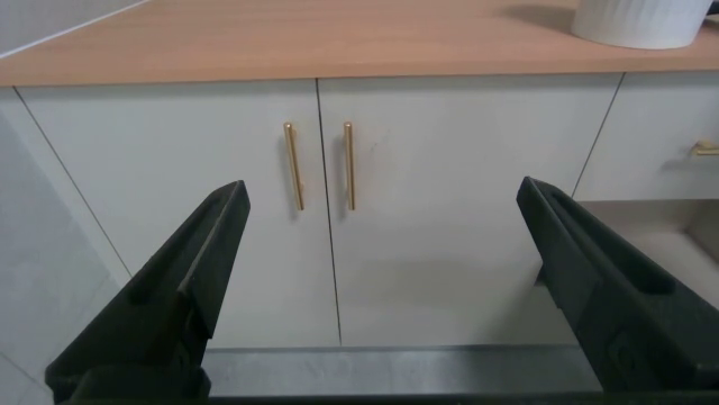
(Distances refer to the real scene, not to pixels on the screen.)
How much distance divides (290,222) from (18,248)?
14.36 inches

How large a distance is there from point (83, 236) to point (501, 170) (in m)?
0.67

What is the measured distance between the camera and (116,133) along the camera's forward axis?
0.48 meters

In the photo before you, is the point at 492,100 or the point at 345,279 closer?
the point at 492,100

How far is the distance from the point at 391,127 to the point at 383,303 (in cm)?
39.2

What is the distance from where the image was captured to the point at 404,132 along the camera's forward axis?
48.2cm

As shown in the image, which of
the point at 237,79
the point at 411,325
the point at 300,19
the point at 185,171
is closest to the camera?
the point at 237,79

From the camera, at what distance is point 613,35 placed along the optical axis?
44.2 cm

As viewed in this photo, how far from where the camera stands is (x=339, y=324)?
2.573ft

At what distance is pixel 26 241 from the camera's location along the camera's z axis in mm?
504

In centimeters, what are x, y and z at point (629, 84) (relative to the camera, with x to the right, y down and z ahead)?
(33.7, -15.0, 44.4)

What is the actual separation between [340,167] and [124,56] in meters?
0.31

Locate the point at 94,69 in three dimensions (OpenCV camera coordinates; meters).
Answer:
(-0.307, -0.162, 0.429)

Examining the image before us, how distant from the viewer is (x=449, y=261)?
653mm

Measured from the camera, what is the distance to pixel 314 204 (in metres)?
0.56

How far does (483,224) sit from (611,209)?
0.28m

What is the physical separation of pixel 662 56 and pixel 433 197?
0.32m

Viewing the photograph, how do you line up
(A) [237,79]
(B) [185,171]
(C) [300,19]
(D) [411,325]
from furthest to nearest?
1. (D) [411,325]
2. (C) [300,19]
3. (B) [185,171]
4. (A) [237,79]

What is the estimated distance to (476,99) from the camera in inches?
17.80

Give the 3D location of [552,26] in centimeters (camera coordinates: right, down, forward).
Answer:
(29.7, -27.2, 54.7)

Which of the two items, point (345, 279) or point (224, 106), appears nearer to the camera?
point (224, 106)

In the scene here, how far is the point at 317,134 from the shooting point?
1.584ft

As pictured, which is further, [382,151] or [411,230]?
[411,230]
